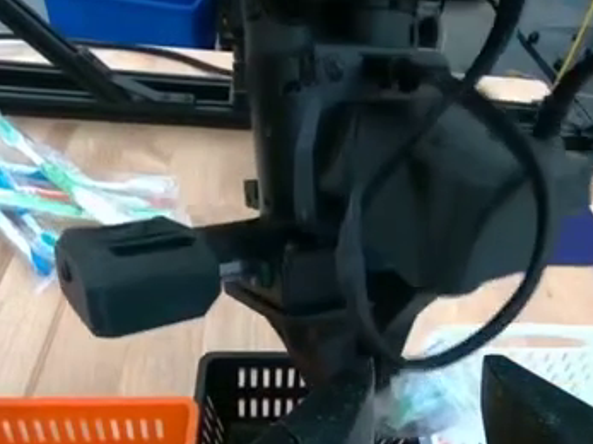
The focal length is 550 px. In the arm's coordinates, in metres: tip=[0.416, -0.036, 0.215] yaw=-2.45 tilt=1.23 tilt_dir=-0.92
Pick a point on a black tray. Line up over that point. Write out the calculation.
Black tray: pixel (250, 388)
Going straight down, the gripper lands: below the picture
Gap right in the picture ≈ -0.057 m
Gap up in the picture ≈ 0.125 m
Picture right, in the arm's axes = (cos(yaw), sin(yaw)) = (cos(-2.45), sin(-2.45)) = (-0.770, -0.638)
Picture up, in the arm's axes = (-sin(yaw), cos(yaw)) = (0.638, -0.770)
Move = gap right × picture right + gap up × picture up = -0.057 × (-0.770, -0.638) + 0.125 × (0.638, -0.770) = (0.124, -0.060) m
Target = tip + move = (0.416, -0.036) + (0.124, -0.060) = (0.540, -0.096) m
Distance to move = √(0.124² + (-0.060)²) = 0.138 m
Lined up already (within 0.02 m)? 0.138 ≥ 0.02, so no
